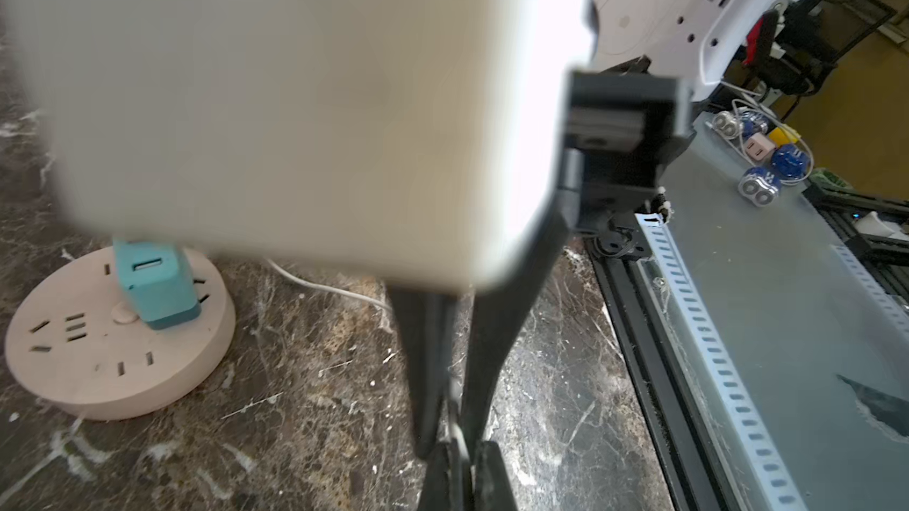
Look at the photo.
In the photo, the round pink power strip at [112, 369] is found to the left of the gripper.
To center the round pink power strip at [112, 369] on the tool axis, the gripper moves 19.4 centimeters to the left and 5.5 centimeters down.
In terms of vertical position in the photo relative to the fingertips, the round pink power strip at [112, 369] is further up.
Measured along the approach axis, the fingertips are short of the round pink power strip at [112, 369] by 8.8 centimeters.
